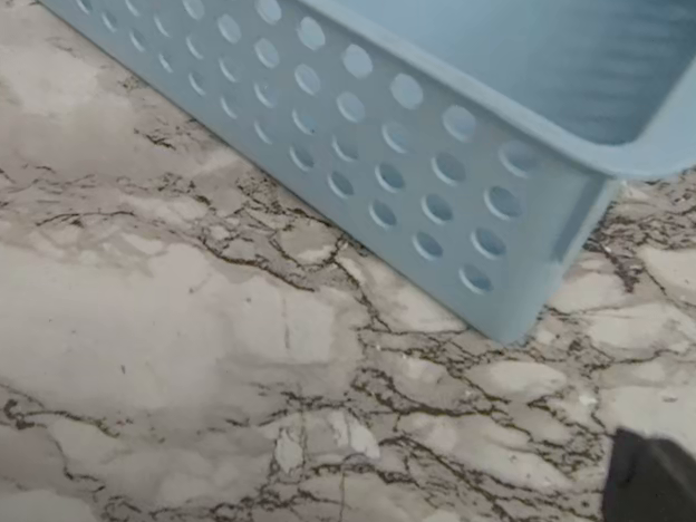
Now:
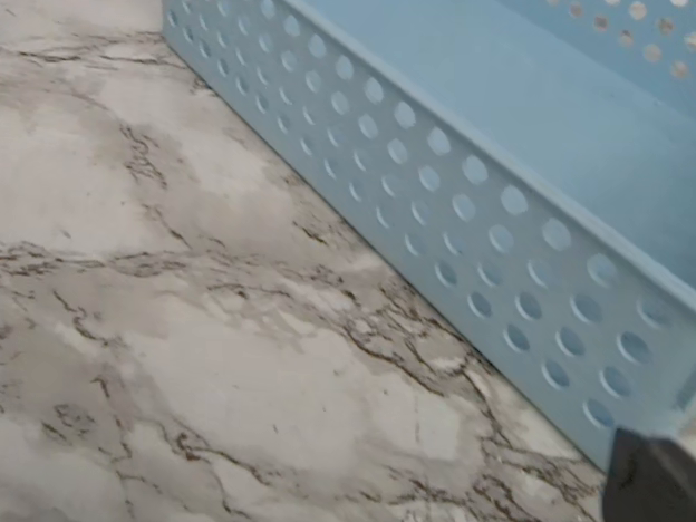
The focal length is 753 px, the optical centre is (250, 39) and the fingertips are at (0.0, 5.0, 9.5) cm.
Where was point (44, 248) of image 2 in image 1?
out of view
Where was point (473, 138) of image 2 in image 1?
out of view
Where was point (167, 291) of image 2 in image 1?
out of view
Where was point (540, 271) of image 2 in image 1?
[396, 136]
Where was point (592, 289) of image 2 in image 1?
[452, 146]
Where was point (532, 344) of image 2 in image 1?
[399, 217]
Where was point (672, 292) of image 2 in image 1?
[535, 134]
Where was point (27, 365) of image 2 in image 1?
out of view
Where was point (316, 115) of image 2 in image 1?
[139, 3]
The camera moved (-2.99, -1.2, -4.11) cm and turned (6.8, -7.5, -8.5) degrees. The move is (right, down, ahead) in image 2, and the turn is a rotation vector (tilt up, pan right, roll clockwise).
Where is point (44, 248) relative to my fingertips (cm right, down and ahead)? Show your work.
Match in image 1: out of view, so can't triangulate
Depth ≈ 28.2 cm
Right of the camera ≈ -7.8 cm
Down from the camera ≈ 7.3 cm
From the fingertips = (right, down, depth) − fingertips = (-7.8, 7.3, 28.2) − (0.0, 5.0, 9.5) = (-7.8, 2.3, 18.7) cm
Between the fingers? no
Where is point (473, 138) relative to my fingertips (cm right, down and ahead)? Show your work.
Match in image 1: out of view, so can't triangulate
Depth ≈ 23.2 cm
Right of the camera ≈ 6.9 cm
Down from the camera ≈ 2.9 cm
From the fingertips = (right, down, depth) − fingertips = (6.9, 2.9, 23.2) − (0.0, 5.0, 9.5) = (6.9, -2.1, 13.7) cm
Between the fingers? no
